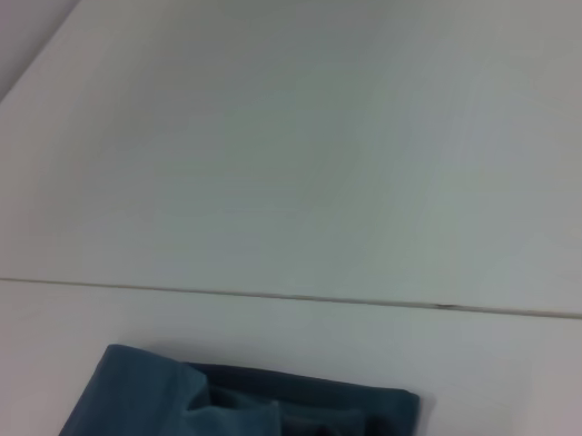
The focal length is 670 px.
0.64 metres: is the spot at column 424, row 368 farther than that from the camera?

No

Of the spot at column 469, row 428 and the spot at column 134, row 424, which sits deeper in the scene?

the spot at column 134, row 424

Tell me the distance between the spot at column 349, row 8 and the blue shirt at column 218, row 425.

I'd say 0.493 metres.

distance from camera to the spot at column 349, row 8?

0.754 metres, roughly.

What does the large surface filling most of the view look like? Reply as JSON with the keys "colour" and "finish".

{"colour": "pale grey-white", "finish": "smooth and plain"}

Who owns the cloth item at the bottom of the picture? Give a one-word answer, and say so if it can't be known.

Unknown

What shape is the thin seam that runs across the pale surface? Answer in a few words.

A nearly straight line

